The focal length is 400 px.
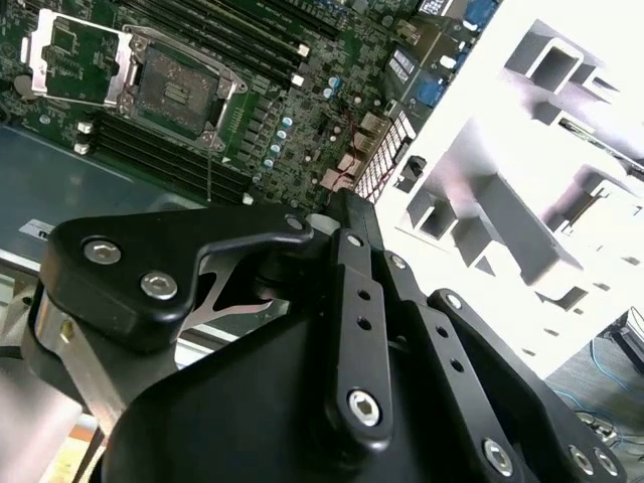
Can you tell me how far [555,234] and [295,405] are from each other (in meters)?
0.407

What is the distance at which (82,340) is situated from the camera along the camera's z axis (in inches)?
2.76

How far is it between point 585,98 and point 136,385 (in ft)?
1.286

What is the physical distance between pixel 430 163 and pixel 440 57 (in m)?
0.059

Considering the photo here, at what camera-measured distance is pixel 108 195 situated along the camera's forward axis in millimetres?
334

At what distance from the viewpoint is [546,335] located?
483mm

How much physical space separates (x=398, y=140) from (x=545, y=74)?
14.5cm

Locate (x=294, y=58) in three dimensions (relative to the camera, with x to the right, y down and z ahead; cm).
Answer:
(-2.0, -14.0, 30.8)

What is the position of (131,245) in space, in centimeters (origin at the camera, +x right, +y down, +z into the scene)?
(-3.7, 0.1, 7.8)

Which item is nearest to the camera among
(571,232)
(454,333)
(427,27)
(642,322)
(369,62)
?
(454,333)

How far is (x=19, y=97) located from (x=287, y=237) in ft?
1.176

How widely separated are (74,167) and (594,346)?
1.900 m

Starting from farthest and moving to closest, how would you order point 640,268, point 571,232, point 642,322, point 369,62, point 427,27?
point 642,322 > point 640,268 > point 571,232 > point 369,62 > point 427,27

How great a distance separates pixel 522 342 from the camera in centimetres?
49.0

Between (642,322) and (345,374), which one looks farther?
(642,322)

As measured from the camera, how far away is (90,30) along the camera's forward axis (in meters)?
0.307

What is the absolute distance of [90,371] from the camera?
6.9 centimetres

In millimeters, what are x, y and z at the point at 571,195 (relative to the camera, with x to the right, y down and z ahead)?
(239, -42, 378)

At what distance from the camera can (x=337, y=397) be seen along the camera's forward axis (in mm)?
62

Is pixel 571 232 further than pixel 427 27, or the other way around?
pixel 571 232

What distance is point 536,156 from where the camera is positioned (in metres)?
0.359

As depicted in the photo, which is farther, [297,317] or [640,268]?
[640,268]

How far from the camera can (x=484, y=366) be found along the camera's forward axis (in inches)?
3.94
